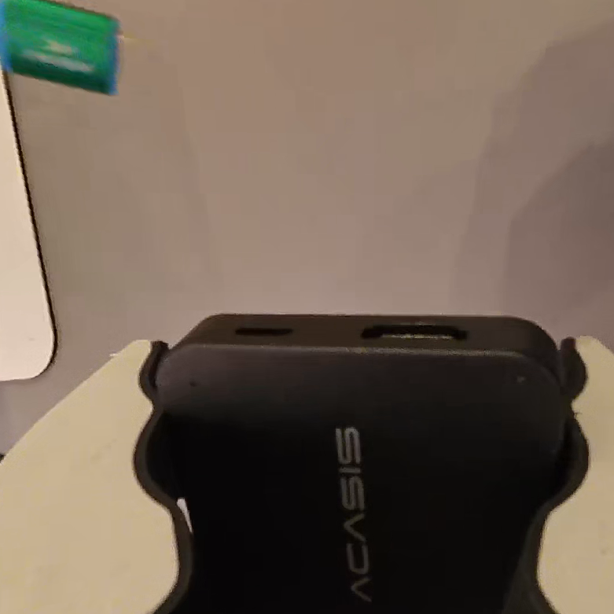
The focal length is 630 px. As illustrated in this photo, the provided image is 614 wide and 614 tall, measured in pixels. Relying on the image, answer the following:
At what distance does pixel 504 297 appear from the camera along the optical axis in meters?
0.298

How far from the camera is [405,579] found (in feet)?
0.317

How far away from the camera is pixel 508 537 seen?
0.089 metres

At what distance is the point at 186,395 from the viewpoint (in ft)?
0.322

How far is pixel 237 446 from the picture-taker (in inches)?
3.86

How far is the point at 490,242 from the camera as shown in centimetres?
30.0

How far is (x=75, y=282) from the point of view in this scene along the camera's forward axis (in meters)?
0.407

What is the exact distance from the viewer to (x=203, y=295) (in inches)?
14.53
